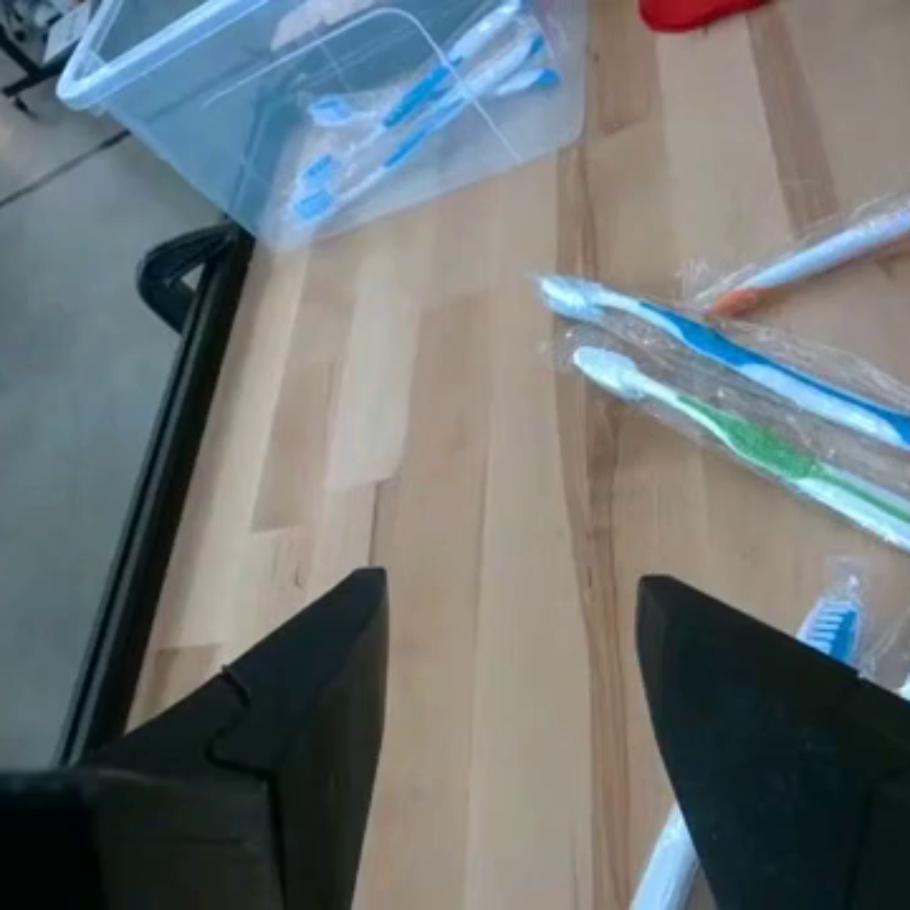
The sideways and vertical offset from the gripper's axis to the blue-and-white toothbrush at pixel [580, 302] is 4.8 cm right and 0.1 cm up.
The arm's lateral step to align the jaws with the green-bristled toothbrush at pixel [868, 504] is 12.1 cm right.
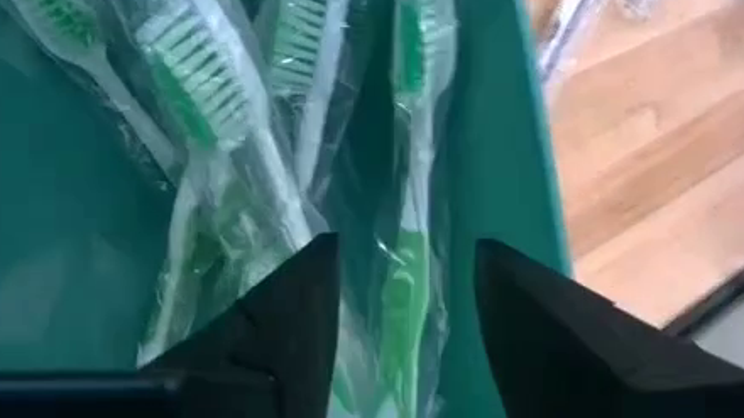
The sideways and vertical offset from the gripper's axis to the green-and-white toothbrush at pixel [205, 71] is 3.8 cm left and 3.7 cm up.
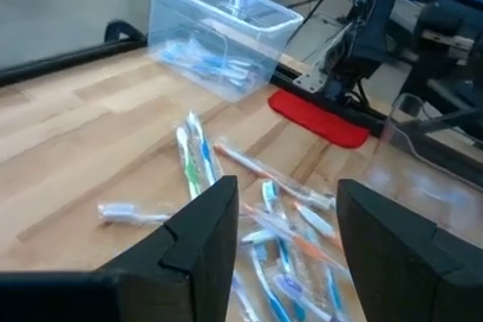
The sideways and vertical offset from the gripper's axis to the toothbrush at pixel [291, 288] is 2.4 cm right and 21.0 cm down.
